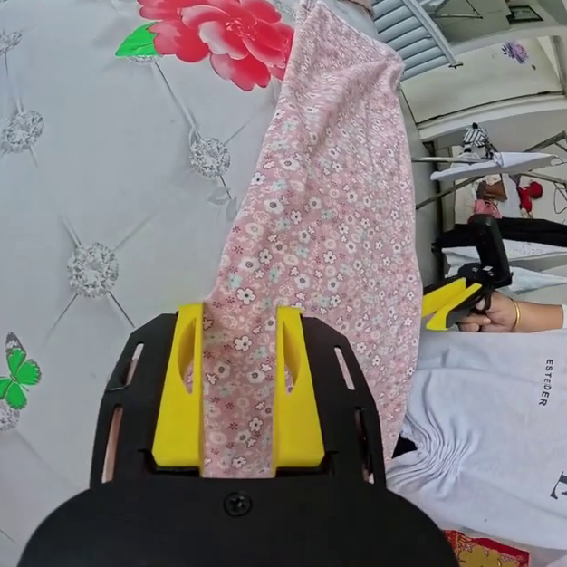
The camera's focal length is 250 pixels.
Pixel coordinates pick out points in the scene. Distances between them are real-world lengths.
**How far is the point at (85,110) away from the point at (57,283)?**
About 14.9 cm.

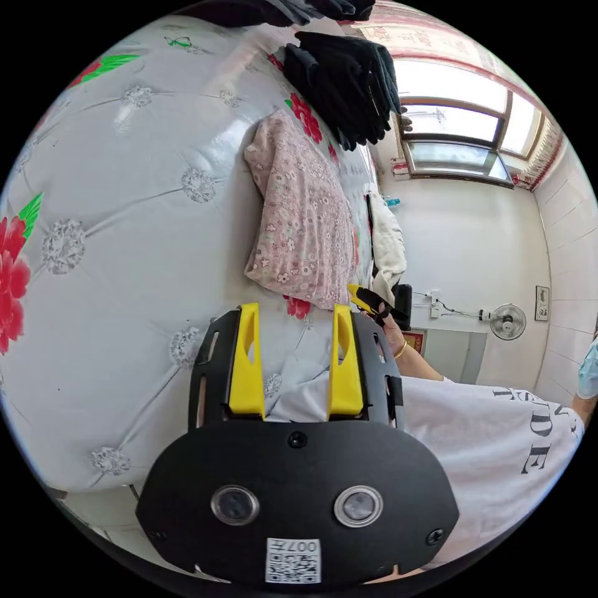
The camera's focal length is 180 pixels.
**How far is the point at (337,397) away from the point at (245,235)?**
About 17.3 cm.

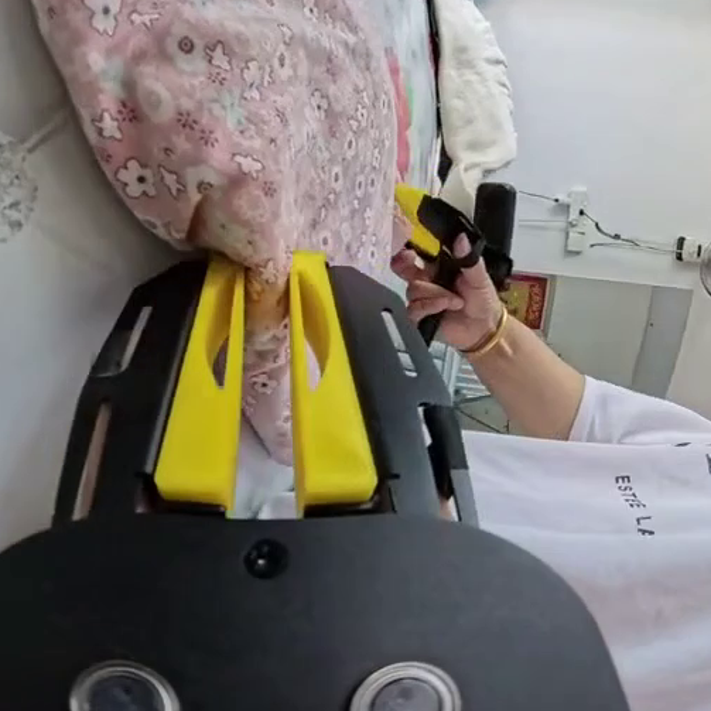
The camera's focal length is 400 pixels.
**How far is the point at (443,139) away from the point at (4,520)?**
About 105.6 cm.

